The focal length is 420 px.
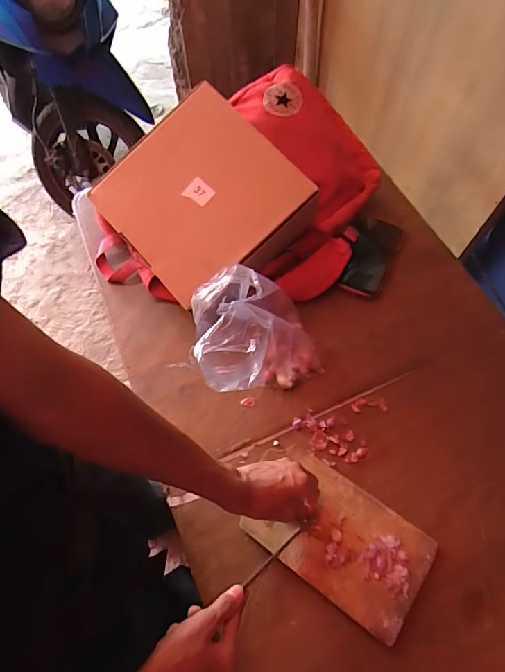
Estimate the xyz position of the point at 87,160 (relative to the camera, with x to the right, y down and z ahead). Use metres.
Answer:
(-0.595, -0.635, 1.508)

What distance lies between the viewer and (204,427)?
63.5 cm

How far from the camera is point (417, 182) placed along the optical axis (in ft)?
3.695

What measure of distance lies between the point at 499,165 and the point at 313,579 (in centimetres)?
91.0

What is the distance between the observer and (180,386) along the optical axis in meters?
0.671

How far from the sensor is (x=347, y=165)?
2.410ft

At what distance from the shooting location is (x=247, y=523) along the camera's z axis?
55.0cm

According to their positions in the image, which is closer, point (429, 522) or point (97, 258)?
point (429, 522)

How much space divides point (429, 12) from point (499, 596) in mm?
1083

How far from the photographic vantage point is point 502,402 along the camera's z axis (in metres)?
0.633

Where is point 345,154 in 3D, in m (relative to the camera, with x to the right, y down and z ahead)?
(0.164, -0.320, 0.732)

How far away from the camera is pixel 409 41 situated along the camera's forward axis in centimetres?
97.0

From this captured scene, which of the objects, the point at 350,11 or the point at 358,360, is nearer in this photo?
the point at 358,360

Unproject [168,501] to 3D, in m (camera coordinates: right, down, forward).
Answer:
(-0.118, 0.234, 0.589)

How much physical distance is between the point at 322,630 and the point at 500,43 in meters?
1.037

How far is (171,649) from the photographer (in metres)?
0.379

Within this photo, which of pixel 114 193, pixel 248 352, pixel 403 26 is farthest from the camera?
pixel 403 26

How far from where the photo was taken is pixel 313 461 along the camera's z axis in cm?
59.1

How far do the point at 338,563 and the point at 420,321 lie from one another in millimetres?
390

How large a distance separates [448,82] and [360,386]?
2.396 ft

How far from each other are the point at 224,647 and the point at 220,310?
0.349 m

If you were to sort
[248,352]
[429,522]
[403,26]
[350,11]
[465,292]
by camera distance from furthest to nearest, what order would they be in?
[350,11]
[403,26]
[465,292]
[429,522]
[248,352]

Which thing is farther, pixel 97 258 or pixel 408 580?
pixel 97 258
